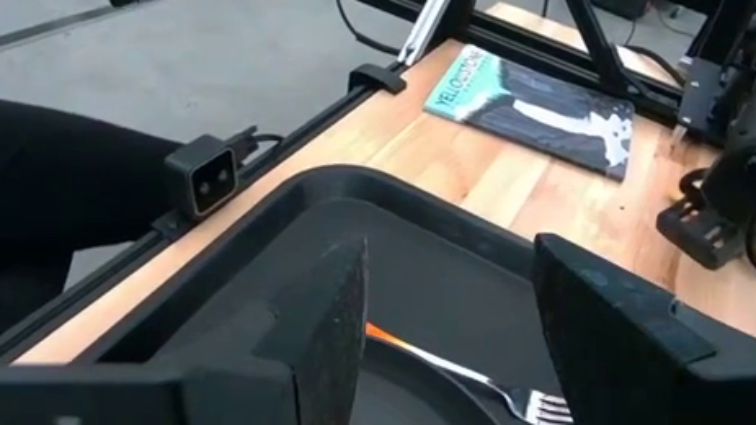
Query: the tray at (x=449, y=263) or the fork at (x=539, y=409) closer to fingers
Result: fork
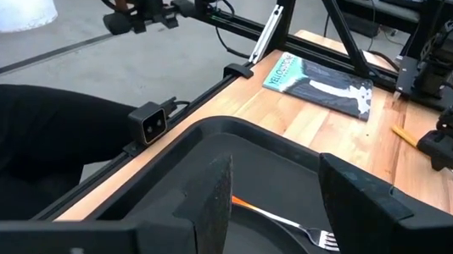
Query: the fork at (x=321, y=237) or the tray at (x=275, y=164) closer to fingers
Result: fork
